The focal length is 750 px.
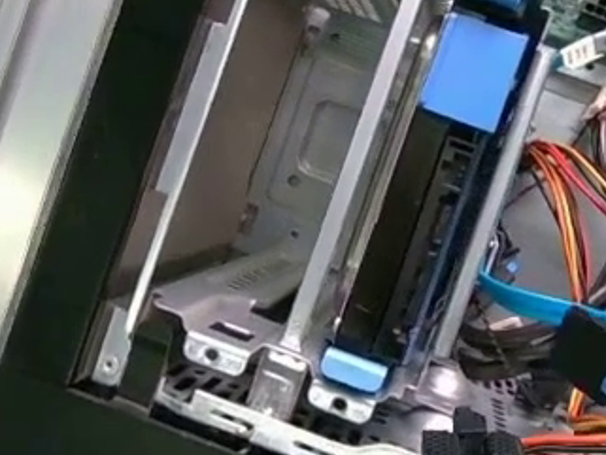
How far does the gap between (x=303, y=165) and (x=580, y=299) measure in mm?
146

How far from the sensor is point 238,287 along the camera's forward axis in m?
0.26

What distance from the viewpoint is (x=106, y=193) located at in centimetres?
19.1

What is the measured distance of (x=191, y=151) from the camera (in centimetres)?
19.3

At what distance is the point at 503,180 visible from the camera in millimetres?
196

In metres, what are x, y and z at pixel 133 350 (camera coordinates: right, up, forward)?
(-0.041, -0.030, 0.197)

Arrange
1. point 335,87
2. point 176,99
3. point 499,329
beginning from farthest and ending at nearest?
point 335,87
point 499,329
point 176,99

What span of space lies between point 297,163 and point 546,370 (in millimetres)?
150

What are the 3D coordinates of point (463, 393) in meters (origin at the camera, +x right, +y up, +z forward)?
(0.059, -0.061, 0.271)

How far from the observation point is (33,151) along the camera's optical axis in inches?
15.28

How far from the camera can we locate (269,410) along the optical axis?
20.0 cm

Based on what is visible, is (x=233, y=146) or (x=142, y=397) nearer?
(x=142, y=397)

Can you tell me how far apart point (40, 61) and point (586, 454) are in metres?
0.32

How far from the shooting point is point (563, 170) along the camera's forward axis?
0.29m

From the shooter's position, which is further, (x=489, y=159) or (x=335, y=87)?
(x=335, y=87)

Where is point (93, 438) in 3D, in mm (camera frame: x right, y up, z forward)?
(-50, -52, 197)

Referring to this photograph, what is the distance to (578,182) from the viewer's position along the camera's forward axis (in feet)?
0.91

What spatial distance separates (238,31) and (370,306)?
0.260 ft

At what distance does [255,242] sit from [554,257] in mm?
139

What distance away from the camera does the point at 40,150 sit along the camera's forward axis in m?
0.39

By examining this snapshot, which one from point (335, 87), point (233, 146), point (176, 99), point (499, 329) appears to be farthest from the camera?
point (335, 87)

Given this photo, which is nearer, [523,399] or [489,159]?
[489,159]

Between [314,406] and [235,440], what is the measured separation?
0.072 feet
